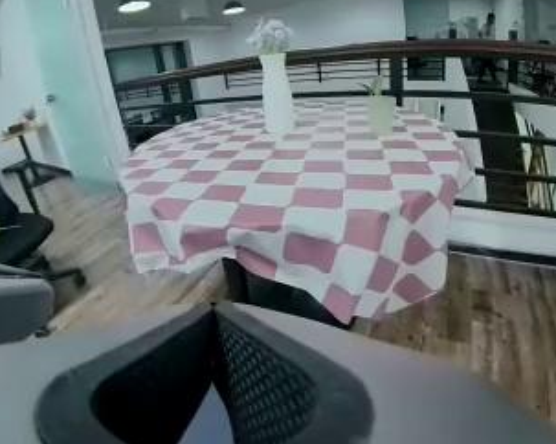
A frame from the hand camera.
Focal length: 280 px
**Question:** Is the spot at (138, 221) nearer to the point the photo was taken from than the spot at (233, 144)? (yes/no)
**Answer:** Yes.

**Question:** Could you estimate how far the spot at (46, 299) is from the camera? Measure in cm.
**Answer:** 11.8

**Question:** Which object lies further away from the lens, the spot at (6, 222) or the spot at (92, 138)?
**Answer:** spot at (92, 138)

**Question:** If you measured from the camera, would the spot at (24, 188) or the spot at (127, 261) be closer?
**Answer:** spot at (24, 188)

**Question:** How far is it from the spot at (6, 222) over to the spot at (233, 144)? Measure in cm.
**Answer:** 132.5

